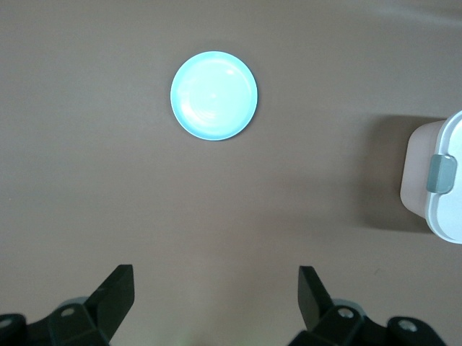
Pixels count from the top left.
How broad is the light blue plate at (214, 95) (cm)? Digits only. 18.6
